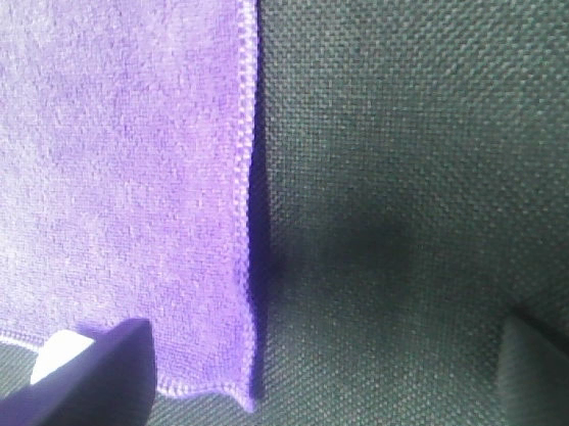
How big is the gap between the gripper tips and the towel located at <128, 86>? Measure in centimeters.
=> 8.7 centimeters.
